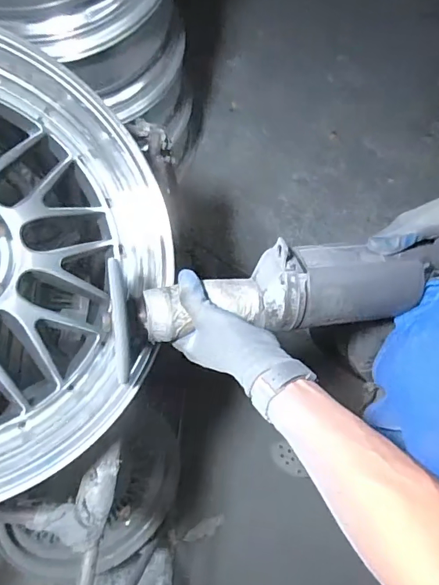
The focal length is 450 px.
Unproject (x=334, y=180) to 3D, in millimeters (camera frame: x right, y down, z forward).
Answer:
(363, -360, 1392)

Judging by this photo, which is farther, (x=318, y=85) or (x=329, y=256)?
(x=318, y=85)

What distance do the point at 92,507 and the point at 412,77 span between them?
169.4 centimetres

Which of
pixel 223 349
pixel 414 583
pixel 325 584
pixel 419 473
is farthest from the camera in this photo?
pixel 325 584

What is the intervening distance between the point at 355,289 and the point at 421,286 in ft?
0.32

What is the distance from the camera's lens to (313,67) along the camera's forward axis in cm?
149.1

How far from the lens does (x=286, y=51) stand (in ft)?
5.00

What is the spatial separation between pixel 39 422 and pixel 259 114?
47.98 inches

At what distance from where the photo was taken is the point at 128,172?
0.61 metres

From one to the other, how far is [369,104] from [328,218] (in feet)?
1.44

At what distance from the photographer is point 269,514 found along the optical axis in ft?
4.02

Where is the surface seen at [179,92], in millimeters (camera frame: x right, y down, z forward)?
(-115, -583, 1263)

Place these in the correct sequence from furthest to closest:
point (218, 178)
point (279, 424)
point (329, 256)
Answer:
point (218, 178)
point (329, 256)
point (279, 424)

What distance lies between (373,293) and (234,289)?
0.17 m

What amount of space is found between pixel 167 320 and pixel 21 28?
0.63 meters

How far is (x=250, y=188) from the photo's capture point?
1396mm

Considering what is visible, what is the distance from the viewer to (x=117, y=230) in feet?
2.00

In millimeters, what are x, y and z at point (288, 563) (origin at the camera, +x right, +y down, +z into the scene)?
(181, 701, 1194)

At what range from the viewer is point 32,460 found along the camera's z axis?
480 mm

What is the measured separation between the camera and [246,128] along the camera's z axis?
142.1 centimetres

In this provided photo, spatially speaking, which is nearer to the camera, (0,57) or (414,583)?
(414,583)

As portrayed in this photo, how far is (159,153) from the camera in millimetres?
677
